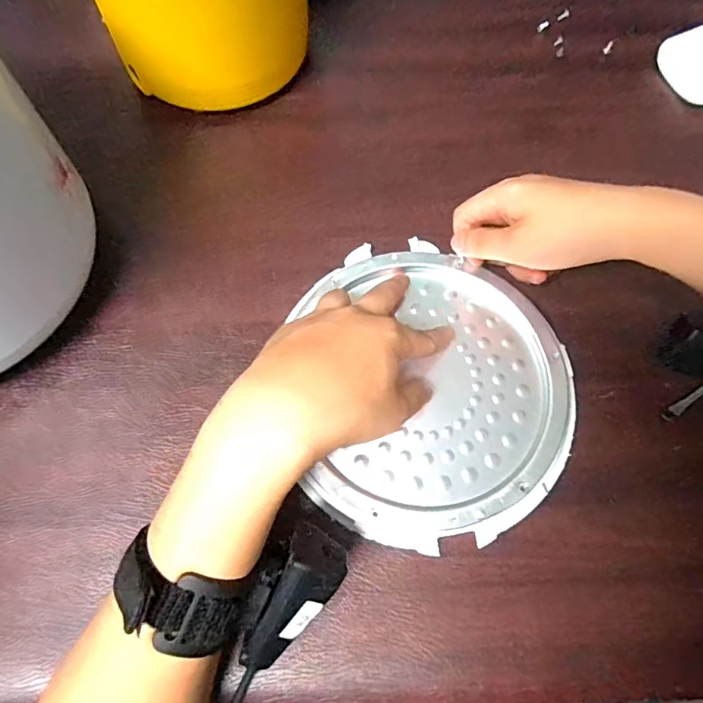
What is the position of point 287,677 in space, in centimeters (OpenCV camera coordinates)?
(-3.5, 18.1, 28.5)

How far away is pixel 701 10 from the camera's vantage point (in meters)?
0.481

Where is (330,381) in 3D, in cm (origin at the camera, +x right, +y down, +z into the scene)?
(-0.9, 1.4, 23.1)

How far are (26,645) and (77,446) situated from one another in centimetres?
11.2

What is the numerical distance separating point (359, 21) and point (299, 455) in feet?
1.545

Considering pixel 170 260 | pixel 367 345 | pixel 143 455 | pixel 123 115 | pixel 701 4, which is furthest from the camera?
pixel 701 4

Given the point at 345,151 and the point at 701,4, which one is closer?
the point at 345,151

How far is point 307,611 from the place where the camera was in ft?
0.837

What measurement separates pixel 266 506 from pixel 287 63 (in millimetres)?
371

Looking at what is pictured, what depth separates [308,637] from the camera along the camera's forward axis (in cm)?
29.2

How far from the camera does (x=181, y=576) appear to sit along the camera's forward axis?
21.3 cm

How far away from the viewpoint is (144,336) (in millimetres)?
358

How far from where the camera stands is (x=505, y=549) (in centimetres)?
31.1

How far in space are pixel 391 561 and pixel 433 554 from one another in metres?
0.026

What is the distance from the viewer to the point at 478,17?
506 millimetres

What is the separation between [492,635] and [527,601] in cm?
2.8

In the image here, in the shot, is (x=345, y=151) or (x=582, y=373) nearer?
(x=582, y=373)

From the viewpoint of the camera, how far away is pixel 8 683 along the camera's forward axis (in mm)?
280

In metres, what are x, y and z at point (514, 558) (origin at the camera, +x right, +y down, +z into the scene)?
(0.098, 0.125, 0.310)

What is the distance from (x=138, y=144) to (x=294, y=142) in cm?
12.4

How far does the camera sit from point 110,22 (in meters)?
0.383

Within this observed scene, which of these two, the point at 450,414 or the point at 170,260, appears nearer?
the point at 450,414

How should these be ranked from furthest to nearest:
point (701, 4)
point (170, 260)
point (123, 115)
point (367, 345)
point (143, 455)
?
point (701, 4)
point (123, 115)
point (170, 260)
point (143, 455)
point (367, 345)
